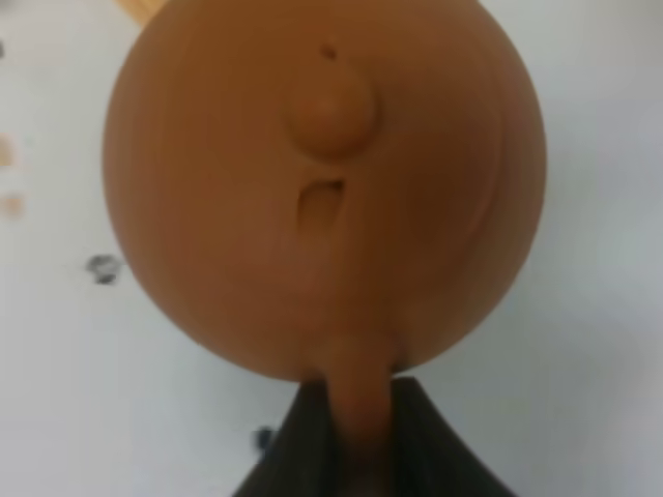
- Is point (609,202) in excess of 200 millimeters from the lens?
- Yes
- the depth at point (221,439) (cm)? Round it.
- 22 centimeters
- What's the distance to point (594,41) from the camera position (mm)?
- 280 millimeters
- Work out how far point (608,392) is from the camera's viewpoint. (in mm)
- 280 millimeters
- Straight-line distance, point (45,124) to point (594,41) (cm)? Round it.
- 23 centimeters
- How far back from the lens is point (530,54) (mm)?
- 267 millimeters
